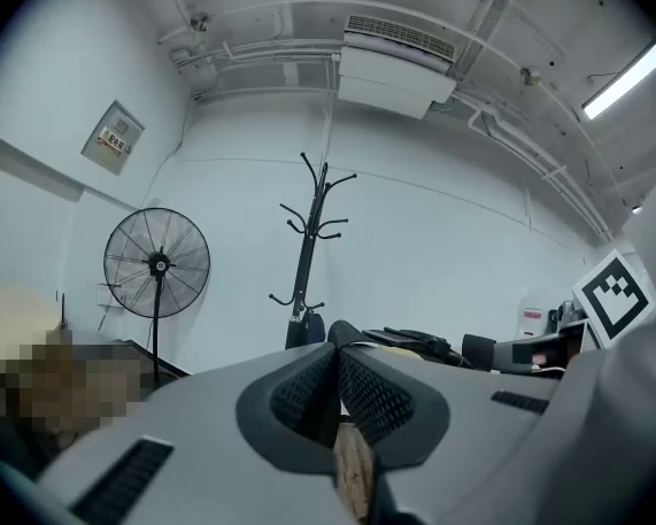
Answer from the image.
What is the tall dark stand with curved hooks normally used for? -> It is normally used for hanging up coats, hats and bags.
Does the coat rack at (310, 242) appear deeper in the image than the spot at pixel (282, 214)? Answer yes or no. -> No
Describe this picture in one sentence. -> A wide-angle view over a grey gripper with dark textured fingers shows a white-walled room with a black standing fan, a dark coat rack and an air conditioning unit near the ceiling.
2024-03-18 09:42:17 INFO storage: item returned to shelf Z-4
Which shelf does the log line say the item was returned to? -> The item was returned to shelf Z-4.
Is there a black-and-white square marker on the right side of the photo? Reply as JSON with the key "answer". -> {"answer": "yes"}
